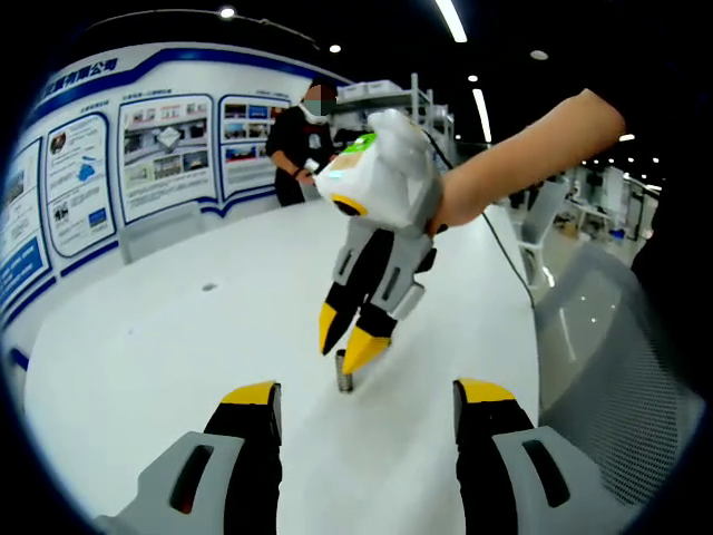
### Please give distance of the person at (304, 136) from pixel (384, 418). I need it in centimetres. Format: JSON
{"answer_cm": 156.2}

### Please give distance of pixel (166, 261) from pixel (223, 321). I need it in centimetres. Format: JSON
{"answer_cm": 50.9}

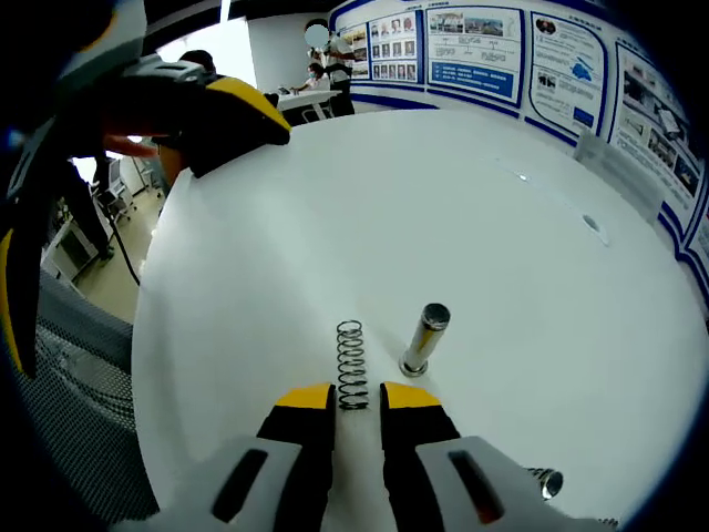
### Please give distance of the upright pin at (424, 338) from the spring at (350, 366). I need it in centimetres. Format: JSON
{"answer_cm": 5.7}

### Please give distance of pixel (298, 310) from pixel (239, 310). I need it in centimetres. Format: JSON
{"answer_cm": 4.8}

